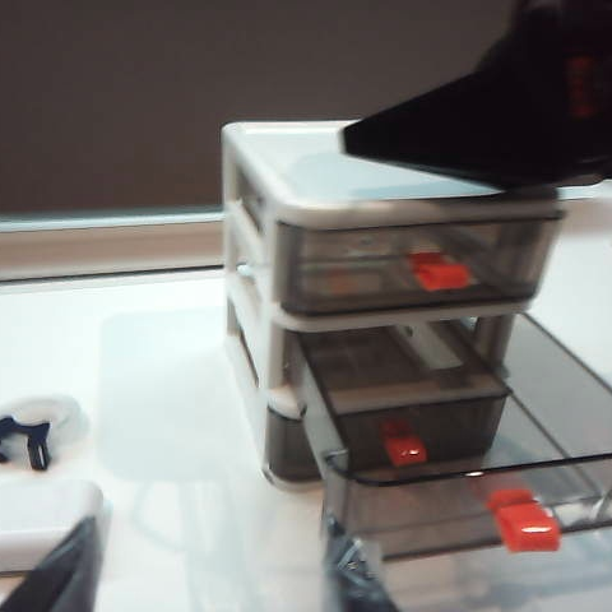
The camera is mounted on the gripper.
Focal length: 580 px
Q: The drawer seen at (560, 423) vs the small black clip seen at (3, 427), closer to tool tip? Answer in JSON.
A: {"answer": "drawer"}
